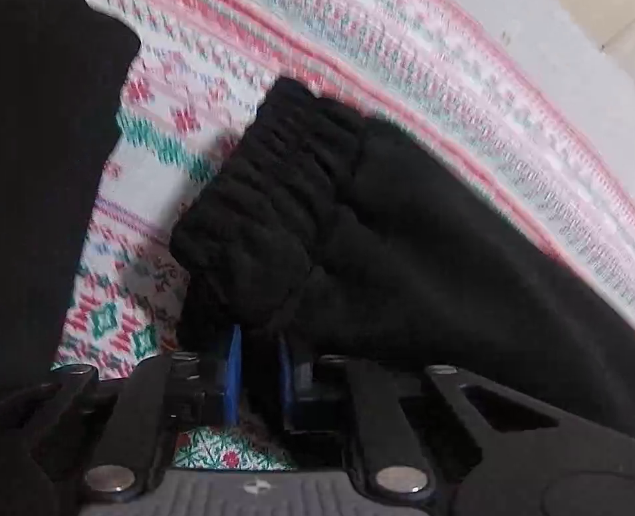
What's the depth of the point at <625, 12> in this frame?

2.227 meters or so.

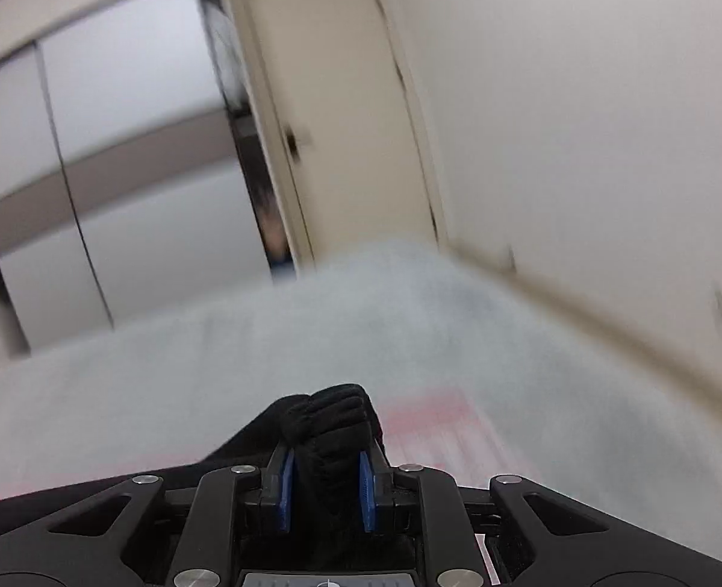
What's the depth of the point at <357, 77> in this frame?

2.436 meters or so.

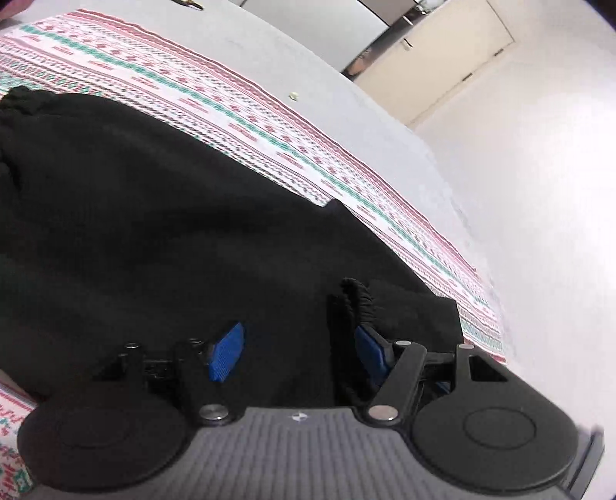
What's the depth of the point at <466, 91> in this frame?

2.047 meters or so.

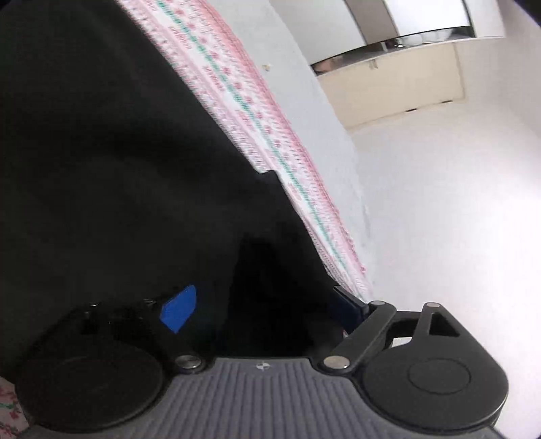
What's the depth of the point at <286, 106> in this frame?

0.500 meters or so.

